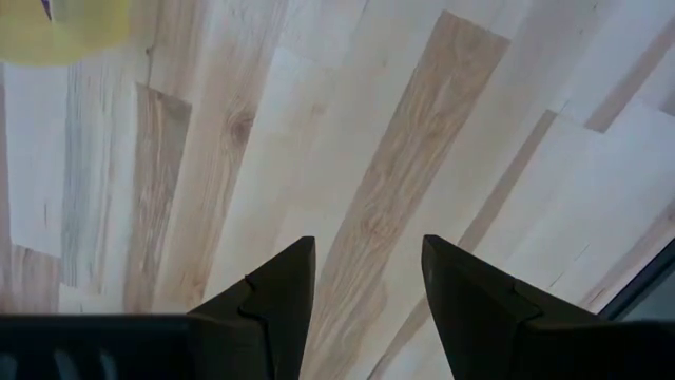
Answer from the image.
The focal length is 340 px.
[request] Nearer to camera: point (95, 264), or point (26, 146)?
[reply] Point (26, 146)
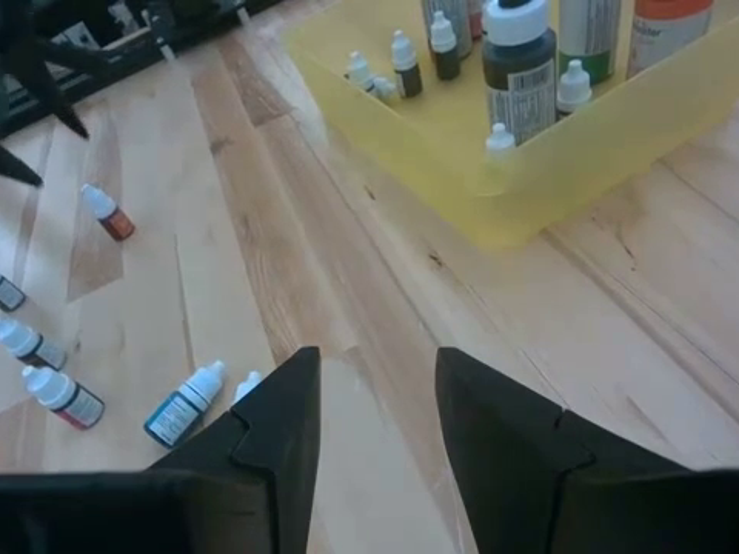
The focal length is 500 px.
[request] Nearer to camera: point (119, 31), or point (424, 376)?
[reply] Point (424, 376)
